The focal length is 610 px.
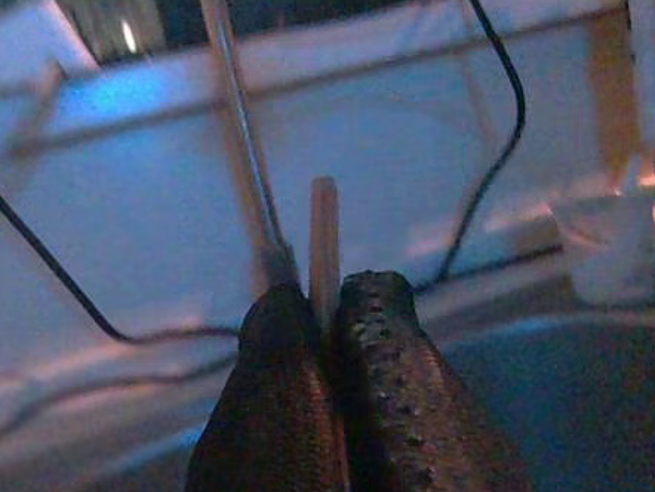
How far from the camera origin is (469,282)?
1.664ft

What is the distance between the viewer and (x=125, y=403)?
425mm

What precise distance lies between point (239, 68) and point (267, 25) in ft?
0.355

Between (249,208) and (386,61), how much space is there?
6.06 inches

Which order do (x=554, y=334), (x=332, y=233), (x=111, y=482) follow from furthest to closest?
(x=554, y=334) → (x=111, y=482) → (x=332, y=233)

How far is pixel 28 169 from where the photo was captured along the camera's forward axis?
39.0 cm

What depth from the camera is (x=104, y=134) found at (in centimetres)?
40.6

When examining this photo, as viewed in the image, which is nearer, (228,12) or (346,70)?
(228,12)

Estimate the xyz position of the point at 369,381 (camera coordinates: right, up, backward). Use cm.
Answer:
(0.5, -1.6, -6.9)

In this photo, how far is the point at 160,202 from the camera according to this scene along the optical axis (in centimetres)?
42.6

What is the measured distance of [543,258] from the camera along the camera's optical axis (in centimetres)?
52.2

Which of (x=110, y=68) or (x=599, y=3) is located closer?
(x=110, y=68)

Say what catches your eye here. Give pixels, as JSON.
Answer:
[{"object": "thin wooden chopstick", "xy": [325, 230]}]

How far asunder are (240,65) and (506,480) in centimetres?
39.6

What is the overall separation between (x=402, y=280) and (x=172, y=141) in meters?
0.361

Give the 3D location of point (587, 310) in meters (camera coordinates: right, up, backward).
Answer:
(0.177, -0.045, -0.425)

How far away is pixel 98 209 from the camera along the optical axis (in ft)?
1.350

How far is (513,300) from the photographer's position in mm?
461
